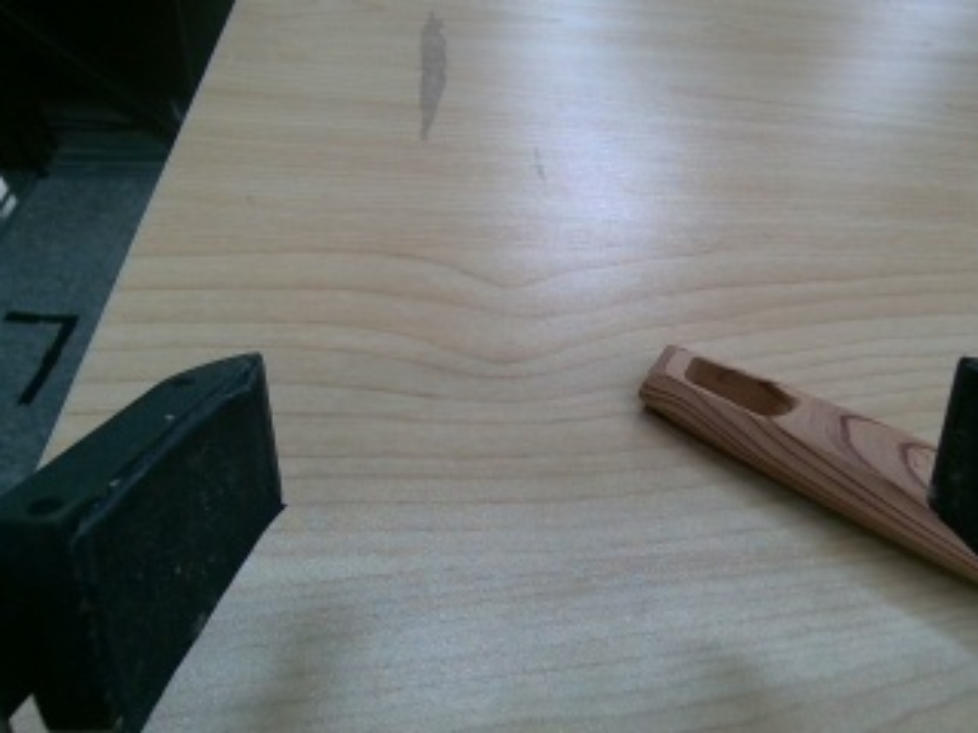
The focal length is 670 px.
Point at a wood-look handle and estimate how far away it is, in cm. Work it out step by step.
Position in the image: (829, 450)
Edges: (826, 505), (871, 419)
Apparent span = √((871 − 826)² + (505 − 419)²) = 97 px
Actual span ≈ 2.0 cm
Depth = focal length × actual span / apparent span = 670 × 2.0 / 97 = 13.8 cm
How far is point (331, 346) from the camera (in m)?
0.148
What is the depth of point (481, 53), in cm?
24.7
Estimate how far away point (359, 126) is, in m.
0.206
